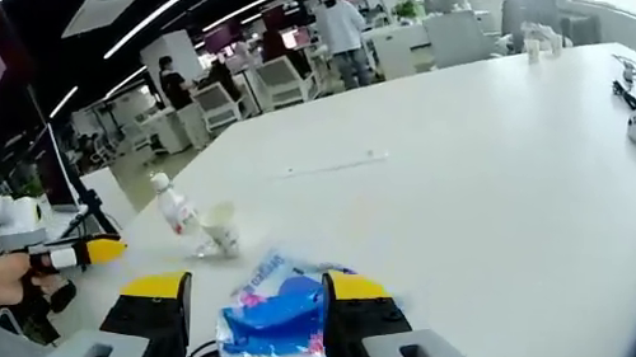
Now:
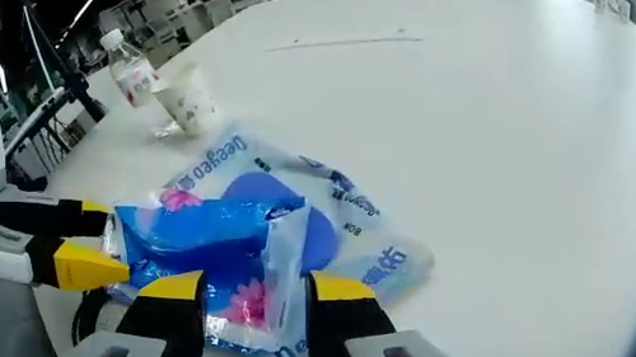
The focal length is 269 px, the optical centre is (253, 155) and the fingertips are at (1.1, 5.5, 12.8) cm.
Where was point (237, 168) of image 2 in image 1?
[281, 275]
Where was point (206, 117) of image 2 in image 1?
[243, 242]
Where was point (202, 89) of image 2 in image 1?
[238, 222]
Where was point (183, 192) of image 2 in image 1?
[251, 295]
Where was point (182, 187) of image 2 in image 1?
[247, 292]
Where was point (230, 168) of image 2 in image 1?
[277, 276]
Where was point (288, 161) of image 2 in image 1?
[316, 267]
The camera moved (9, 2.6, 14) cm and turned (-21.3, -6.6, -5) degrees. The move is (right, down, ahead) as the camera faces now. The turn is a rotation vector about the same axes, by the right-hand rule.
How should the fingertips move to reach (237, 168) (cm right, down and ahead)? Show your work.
Match in image 1: (281, 275)
Lens distortion: small
Corrected for the turn = (281, 275) rotated by (21.3, 6.6, 5) degrees = (304, 172)
Shift in x = 304 - 237 = 67 px
Pixels from centre = 304 - 253 = 51 px
Depth = (focal length · move right - pixels from centre · move ahead) / shift = (269 · 9 - 51 · 14) / 67 = (2421 - 714) / 67 = 1707 / 67 = 25.5 cm
Right of the camera = (x - centre x) · depth / focal length = (237 - 253) · 25.5 / 269 = -1.5 cm
Down from the camera = (y - centre y) · depth / focal length = (168 - 155) · 25.5 / 269 = 1.2 cm
From the fingertips = (right, down, depth) - fingertips = (-1.5, 1.2, 25.5) - (1.1, 5.5, 12.8) = (-2.6, -4.3, 12.7) cm
Would the fingertips close on that exact spot? no
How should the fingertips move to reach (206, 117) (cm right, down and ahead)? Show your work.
Match in image 1: (243, 242)
Lens distortion: small
Corrected for the turn = (243, 242) rotated by (21.3, 6.6, 5) degrees = (271, 139)
Shift in x = 271 - 206 = 65 px
Pixels from centre = 271 - 253 = 18 px
Depth = (focal length · move right - pixels from centre · move ahead) / shift = (269 · 9 - 18 · 14) / 65 = (2421 - 252) / 65 = 2169 / 65 = 33.4 cm
Right of the camera ≈ -6.0 cm
Down from the camera ≈ -4.9 cm
From the fingertips = (right, down, depth) - fingertips = (-6.0, -4.9, 33.4) - (1.1, 5.5, 12.8) = (-7.1, -10.4, 20.6) cm
Would the fingertips close on that exact spot? no
